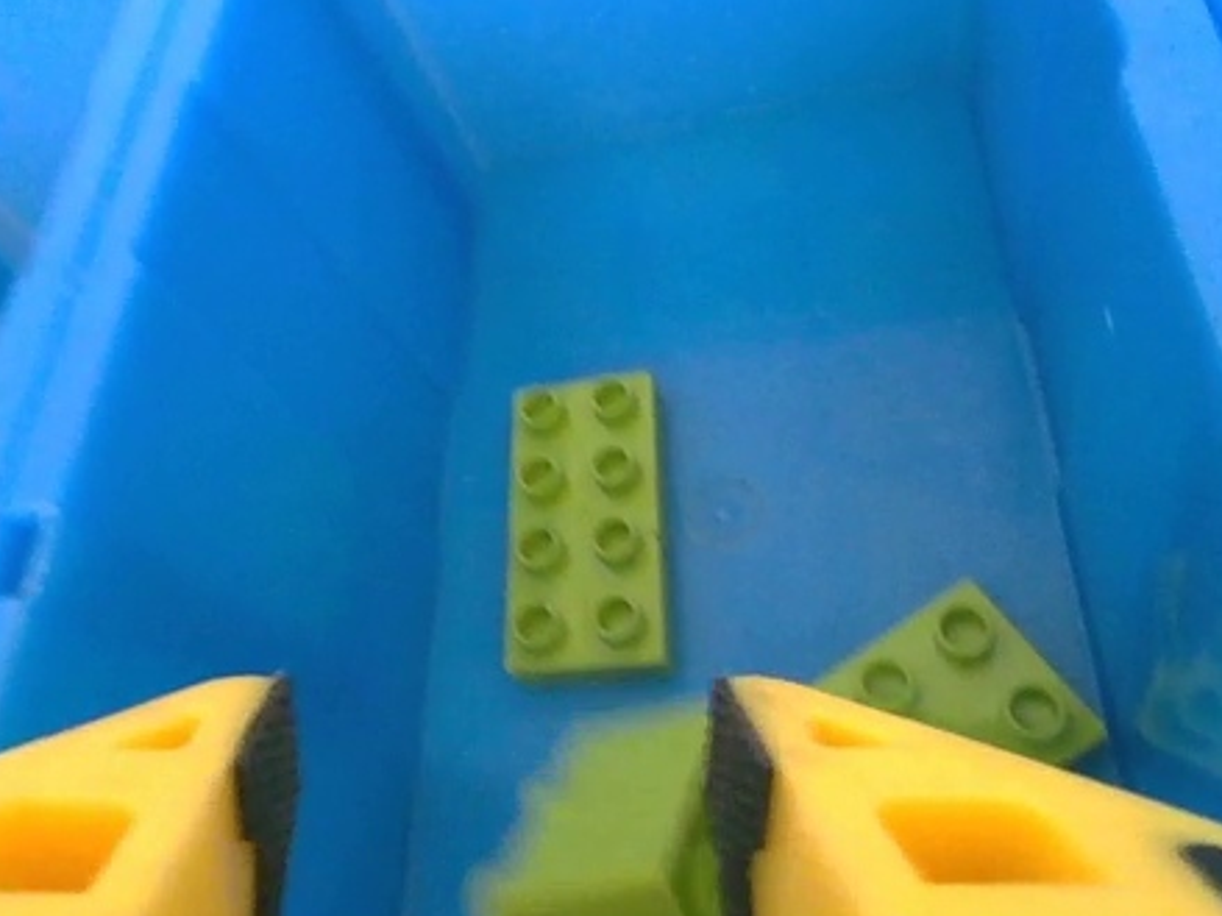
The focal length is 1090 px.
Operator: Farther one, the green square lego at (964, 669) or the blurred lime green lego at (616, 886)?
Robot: The green square lego.
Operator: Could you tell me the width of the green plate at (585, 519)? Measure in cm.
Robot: Approximately 3.1 centimetres.
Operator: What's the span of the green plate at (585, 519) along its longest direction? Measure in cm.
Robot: Approximately 6.3 centimetres.
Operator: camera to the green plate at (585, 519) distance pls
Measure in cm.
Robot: Approximately 22.2 centimetres.
